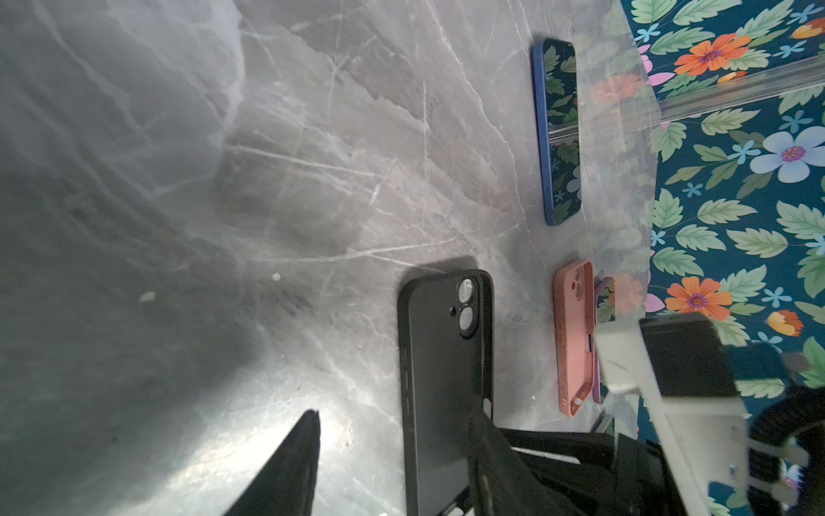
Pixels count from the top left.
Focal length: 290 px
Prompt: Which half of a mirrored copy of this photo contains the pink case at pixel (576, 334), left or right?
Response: left

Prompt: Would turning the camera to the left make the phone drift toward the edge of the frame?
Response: yes

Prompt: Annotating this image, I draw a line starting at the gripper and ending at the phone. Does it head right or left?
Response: right

